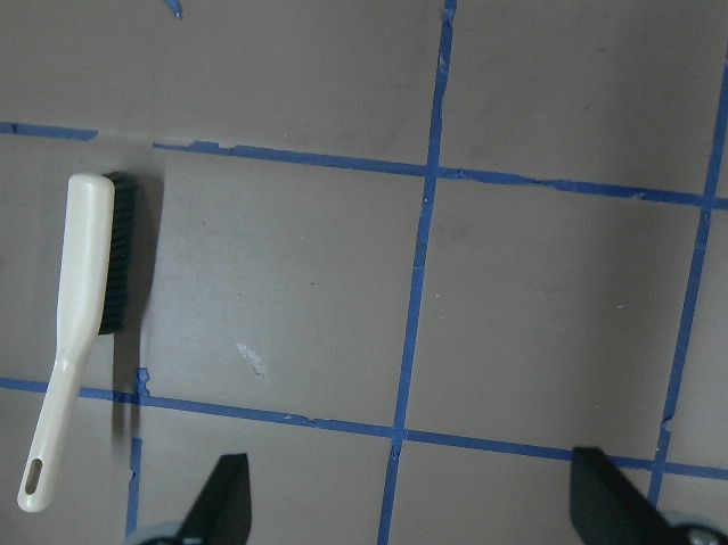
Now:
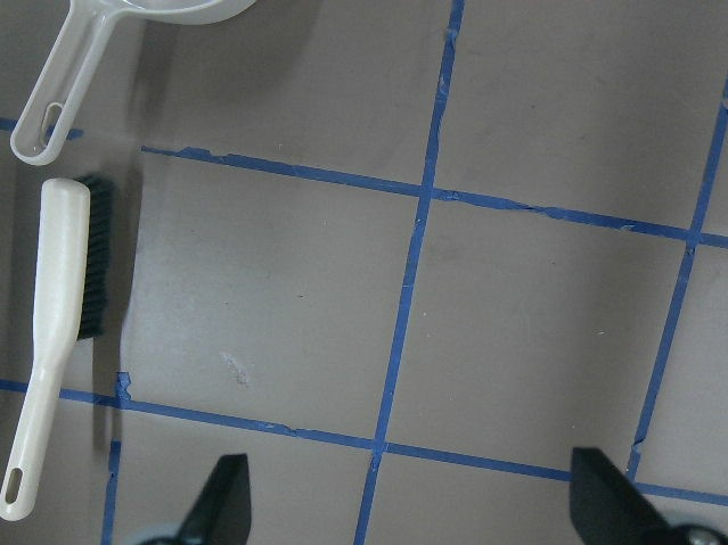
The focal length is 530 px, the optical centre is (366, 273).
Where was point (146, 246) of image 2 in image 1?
[160, 241]
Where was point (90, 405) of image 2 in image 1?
[110, 403]
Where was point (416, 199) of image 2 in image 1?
[422, 179]
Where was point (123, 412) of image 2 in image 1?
[142, 408]
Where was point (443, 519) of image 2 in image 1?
[468, 508]
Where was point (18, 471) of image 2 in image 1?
[38, 462]
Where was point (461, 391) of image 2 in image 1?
[479, 373]
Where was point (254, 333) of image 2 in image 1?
[268, 323]
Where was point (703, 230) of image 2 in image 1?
[717, 194]
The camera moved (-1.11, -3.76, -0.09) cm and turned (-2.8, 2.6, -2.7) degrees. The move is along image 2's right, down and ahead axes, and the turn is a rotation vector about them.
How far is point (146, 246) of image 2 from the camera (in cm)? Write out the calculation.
In image 1: (160, 241)
Lens distortion: small
With the camera's turn undone = (160, 241) rotated by (2.8, -2.6, 2.7) degrees = (133, 204)
Shift in y = 204 - 246 = -42 px
Pixels from centre = 204 - 273 = -69 px
Depth = (focal length × move down - pixels from centre × move ahead) / shift = (530 × (-3.76) - (-69) × (-0.09)) / (-42) = (-1992.8 - 6.21) / (-42) = -1999.01 / (-42) = 47.6 cm
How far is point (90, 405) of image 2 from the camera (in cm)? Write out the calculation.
In image 1: (110, 403)
Lens distortion: small
With the camera's turn undone = (110, 403) rotated by (2.8, -2.6, 2.7) degrees = (77, 366)
Shift in y = 366 - 405 = -39 px
Pixels from centre = 366 - 273 = 93 px
Depth = (focal length × move down - pixels from centre × move ahead) / shift = (530 × (-3.76) - 93 × (-0.09)) / (-39) = (-1992.8 - (-8.37)) / (-39) = -1984.43 / (-39) = 50.9 cm
